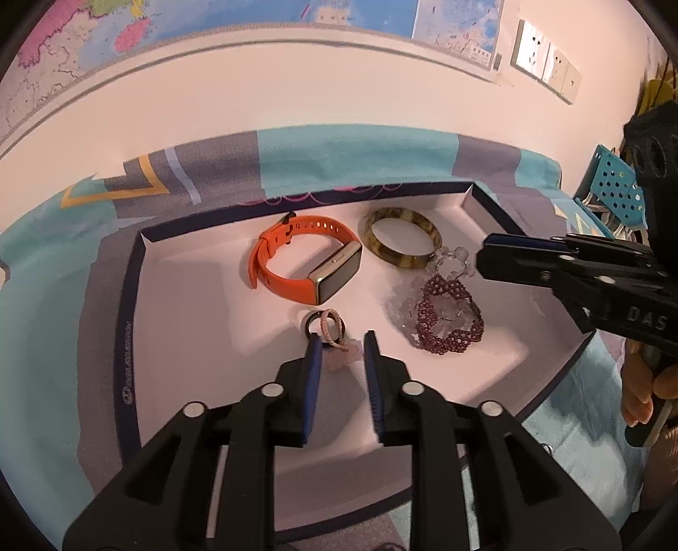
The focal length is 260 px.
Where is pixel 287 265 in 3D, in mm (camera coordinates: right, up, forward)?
(-36, 5, 171)

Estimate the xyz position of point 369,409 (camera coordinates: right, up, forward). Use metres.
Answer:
(0.014, -0.069, 0.119)

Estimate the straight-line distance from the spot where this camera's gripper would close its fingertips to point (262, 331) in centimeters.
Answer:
4.5

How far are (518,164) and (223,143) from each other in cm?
45.7

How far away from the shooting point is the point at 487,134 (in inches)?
12.34

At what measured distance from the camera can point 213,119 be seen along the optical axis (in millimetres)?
197

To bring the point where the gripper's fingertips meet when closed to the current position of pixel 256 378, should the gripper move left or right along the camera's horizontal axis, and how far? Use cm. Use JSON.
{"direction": "left", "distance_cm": 4.4}

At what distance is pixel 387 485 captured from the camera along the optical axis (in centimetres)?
9.3

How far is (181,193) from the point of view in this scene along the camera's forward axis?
22.0cm

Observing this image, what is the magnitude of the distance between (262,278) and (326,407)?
0.083 meters

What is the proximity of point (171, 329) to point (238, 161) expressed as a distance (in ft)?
0.553

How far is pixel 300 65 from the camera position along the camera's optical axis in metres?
0.186

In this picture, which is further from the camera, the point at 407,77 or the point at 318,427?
the point at 407,77

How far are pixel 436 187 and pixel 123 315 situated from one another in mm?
256

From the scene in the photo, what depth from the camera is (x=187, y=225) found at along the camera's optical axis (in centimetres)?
15.6

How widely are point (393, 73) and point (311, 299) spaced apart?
25.2 centimetres

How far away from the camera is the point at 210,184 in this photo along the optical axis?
22.6 centimetres

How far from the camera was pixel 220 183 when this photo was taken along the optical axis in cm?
23.0

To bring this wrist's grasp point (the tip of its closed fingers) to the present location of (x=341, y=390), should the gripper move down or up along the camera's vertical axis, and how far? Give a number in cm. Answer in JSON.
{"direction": "down", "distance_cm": 2.5}

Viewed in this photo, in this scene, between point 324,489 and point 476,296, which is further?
point 476,296

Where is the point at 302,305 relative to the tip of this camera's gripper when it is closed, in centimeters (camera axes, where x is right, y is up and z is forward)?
(-2.2, 1.6, 2.2)

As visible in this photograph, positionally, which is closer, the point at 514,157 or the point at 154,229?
the point at 154,229

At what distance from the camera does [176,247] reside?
0.521 ft

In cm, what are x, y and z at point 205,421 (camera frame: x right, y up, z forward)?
(-4.0, -4.4, 6.1)

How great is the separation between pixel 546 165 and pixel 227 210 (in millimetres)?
577

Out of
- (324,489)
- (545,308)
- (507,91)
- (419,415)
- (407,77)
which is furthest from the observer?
(507,91)

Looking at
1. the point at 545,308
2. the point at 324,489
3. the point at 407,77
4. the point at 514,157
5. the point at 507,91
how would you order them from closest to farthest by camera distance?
the point at 324,489 → the point at 545,308 → the point at 407,77 → the point at 507,91 → the point at 514,157
